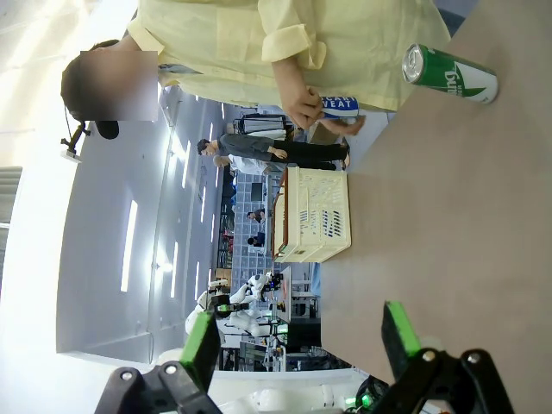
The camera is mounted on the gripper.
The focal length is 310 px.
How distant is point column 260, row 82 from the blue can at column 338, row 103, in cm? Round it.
My estimate is 19 centimetres.
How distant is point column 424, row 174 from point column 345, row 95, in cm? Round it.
My estimate is 29 centimetres.
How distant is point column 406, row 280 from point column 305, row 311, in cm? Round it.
My estimate is 333 centimetres.
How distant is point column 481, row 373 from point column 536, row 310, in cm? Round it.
My estimate is 29 centimetres.
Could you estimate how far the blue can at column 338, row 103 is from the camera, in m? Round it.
The camera is 0.63 metres from the blue can at column 338, row 103.
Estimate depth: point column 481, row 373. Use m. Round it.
0.08 metres.
